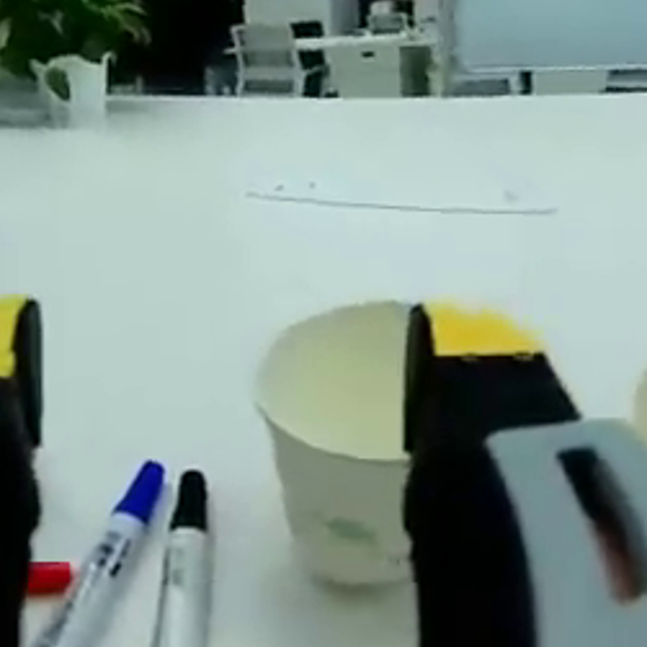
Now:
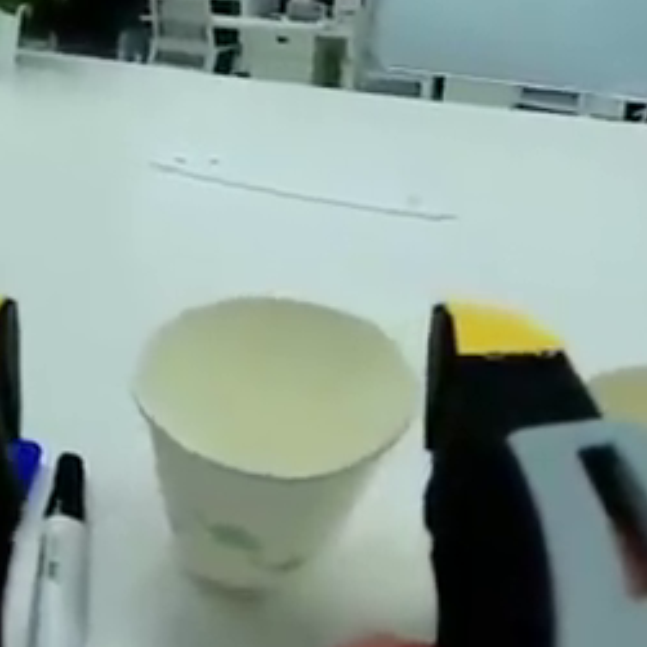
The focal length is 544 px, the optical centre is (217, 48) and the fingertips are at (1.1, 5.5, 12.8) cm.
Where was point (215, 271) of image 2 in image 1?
[321, 286]
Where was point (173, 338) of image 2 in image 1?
[288, 352]
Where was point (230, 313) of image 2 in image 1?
[339, 321]
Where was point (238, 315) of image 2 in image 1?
[347, 322]
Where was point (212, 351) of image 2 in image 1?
[328, 361]
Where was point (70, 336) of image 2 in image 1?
[188, 363]
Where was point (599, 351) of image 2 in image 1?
out of view
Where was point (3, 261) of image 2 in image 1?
[118, 298]
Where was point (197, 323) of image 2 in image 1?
[308, 334]
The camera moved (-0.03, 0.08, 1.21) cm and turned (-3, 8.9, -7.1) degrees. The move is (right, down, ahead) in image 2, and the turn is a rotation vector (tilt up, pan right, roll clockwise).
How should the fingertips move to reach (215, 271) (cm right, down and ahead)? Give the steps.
Match in image 1: (321, 286)
Lens distortion: too large to triangulate
Depth by eye: about 32.7 cm
Right of the camera: about -0.1 cm
Down from the camera: about 14.3 cm
From the fingertips = (right, down, depth) - fingertips = (-0.1, 14.3, 32.7) - (1.1, 5.5, 12.8) = (-1.2, 8.8, 19.9) cm
Between the fingers? no
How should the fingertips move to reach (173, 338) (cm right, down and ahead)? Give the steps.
Match in image 1: (288, 352)
Lens distortion: too large to triangulate
Depth by eye: about 13.5 cm
Right of the camera: about -1.2 cm
Down from the camera: about 8.1 cm
From the fingertips = (right, down, depth) - fingertips = (-1.2, 8.1, 13.5) - (1.1, 5.5, 12.8) = (-2.3, 2.6, 0.7) cm
Between the fingers? no
